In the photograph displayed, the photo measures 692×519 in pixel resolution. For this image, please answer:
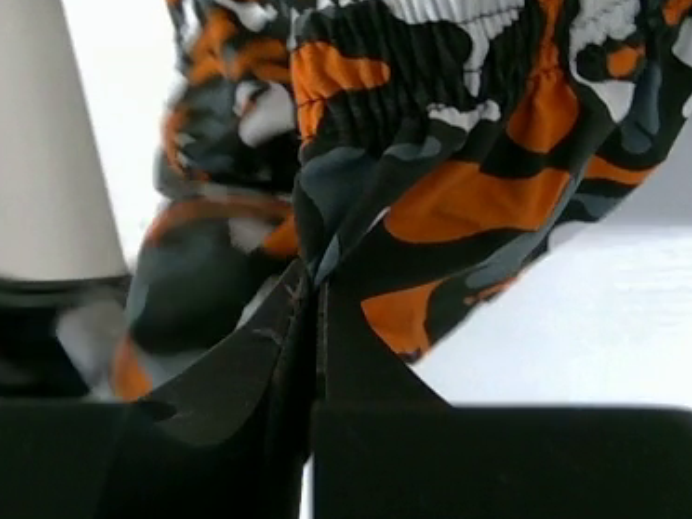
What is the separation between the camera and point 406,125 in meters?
0.141

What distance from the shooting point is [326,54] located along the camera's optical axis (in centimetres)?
14.0

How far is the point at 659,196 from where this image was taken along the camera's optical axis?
0.999 feet

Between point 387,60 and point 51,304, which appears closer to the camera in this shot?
point 387,60

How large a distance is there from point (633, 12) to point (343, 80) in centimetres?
8.6

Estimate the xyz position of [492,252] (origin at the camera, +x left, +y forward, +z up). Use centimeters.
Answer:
(-3.3, 16.7, 0.2)

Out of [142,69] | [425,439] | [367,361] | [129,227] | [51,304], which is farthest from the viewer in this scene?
[129,227]

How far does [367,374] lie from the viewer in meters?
0.089

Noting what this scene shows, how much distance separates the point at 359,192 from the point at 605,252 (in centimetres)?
22.7

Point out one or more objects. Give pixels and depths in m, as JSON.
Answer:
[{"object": "elastic waistband", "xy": [462, 21], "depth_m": 0.145}]

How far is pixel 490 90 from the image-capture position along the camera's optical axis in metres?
0.151

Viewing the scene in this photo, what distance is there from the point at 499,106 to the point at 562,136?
28 mm

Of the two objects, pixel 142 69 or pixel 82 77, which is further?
pixel 82 77

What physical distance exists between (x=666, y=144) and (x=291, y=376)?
0.571ft

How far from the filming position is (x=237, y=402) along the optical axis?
0.081 m

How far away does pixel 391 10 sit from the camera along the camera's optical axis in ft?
0.463

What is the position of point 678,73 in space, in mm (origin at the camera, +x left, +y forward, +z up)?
(-97, 207, 54)

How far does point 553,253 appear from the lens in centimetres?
35.5
